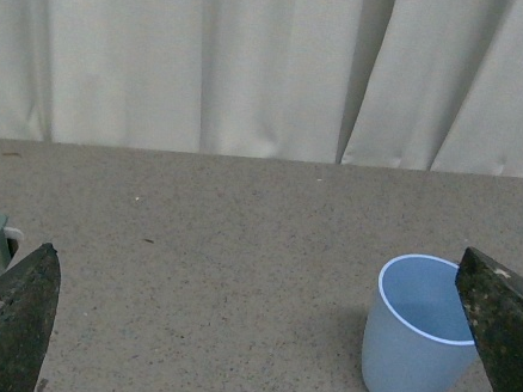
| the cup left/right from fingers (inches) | right: 4.9 |
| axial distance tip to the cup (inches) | 5.1 |
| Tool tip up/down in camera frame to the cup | down |
